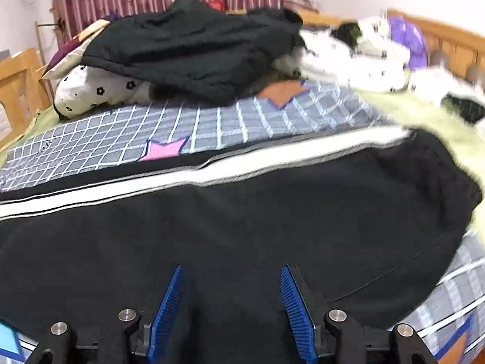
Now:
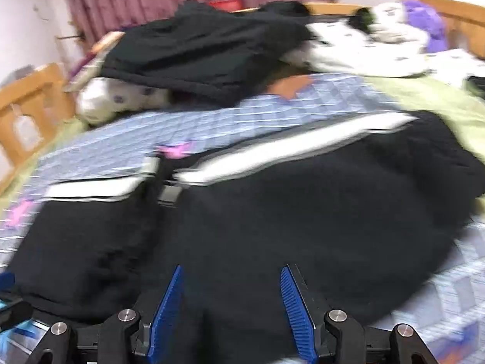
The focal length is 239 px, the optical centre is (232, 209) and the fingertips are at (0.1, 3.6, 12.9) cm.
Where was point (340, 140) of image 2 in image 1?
[340, 151]
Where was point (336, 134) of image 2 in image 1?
[336, 144]
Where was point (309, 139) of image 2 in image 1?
[310, 147]
